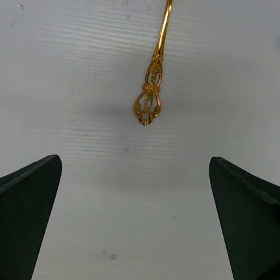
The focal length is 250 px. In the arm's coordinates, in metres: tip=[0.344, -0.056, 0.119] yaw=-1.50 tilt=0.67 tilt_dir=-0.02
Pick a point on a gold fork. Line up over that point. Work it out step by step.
Gold fork: at (148, 99)
Going straight down, the gripper lands at: (131, 128)
Offset right in the image ≈ 0.016 m
Offset up in the image ≈ 0.028 m
Image right, in the arm's axes = (cos(yaw), sin(yaw)) = (cos(-1.50), sin(-1.50)) = (0.071, -0.997)
Image up, in the arm's axes = (-sin(yaw), cos(yaw)) = (0.997, 0.071)
Move = offset right × image right + offset up × image up = 0.016 × (0.071, -0.997) + 0.028 × (0.997, 0.071) = (0.029, -0.014) m
Goal = tip + move = (0.344, -0.056) + (0.029, -0.014) = (0.373, -0.070) m
Distance to move = √(0.029² + (-0.014)²) = 0.032 m
Lined up before moving (within 0.02 m)? 0.032 ≥ 0.02, so no
